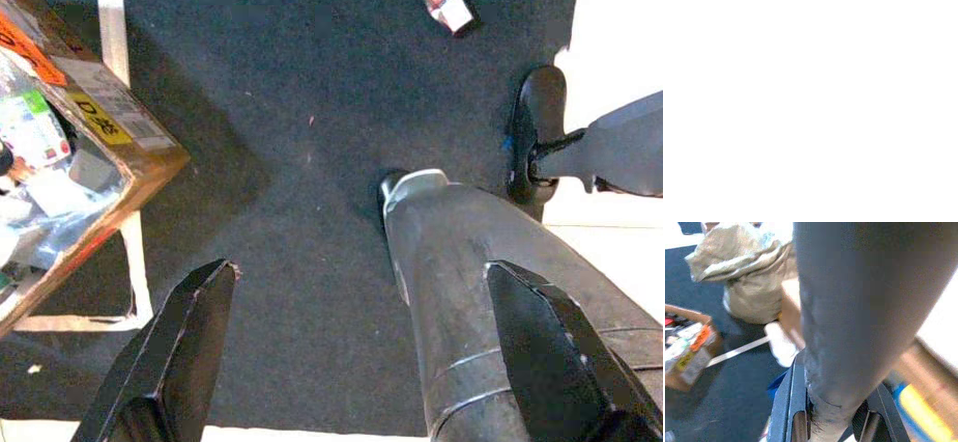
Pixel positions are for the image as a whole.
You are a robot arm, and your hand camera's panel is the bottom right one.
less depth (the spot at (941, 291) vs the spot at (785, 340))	The spot at (941, 291).
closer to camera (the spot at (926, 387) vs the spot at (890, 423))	The spot at (890, 423).
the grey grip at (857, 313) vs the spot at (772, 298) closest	The grey grip at (857, 313).
